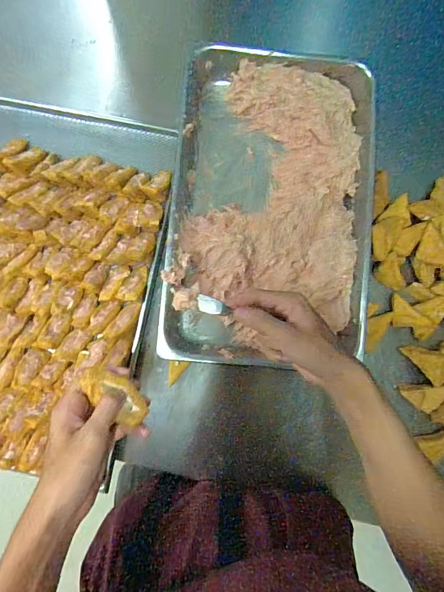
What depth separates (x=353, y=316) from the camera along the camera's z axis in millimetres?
583

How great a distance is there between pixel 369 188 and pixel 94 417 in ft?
1.750

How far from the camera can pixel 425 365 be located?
1.939ft

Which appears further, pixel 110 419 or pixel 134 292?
pixel 134 292

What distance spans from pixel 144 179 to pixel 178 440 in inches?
17.99

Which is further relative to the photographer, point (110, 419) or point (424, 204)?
point (424, 204)

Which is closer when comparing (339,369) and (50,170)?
(339,369)

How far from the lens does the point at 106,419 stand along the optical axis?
0.357m

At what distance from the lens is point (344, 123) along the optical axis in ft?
2.113

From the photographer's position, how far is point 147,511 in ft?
1.685

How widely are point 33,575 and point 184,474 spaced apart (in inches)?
12.61

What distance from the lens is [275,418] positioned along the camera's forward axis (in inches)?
24.17

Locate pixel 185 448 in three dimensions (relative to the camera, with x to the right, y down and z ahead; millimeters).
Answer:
(-63, 262, 611)

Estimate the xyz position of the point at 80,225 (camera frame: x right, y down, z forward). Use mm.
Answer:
(-247, -122, 622)

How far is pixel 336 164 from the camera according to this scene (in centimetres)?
62.3

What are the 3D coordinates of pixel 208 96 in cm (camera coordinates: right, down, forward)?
(-2.5, -36.4, 65.0)

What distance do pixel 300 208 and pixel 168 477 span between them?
1.663 ft

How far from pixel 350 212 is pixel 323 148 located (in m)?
0.125

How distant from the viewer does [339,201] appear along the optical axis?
2.045ft

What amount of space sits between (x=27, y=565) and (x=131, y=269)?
424mm

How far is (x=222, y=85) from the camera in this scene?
2.098 ft
